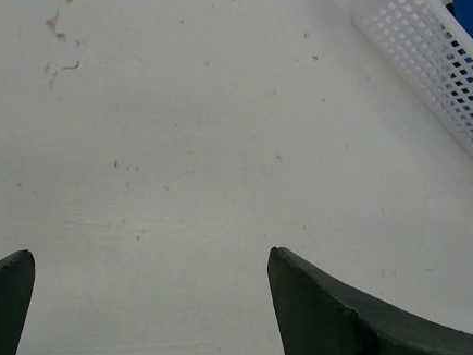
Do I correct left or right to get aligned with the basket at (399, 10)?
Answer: Right
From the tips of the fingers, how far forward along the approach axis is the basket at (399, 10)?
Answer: 32.0cm
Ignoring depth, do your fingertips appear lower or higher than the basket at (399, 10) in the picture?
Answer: Lower
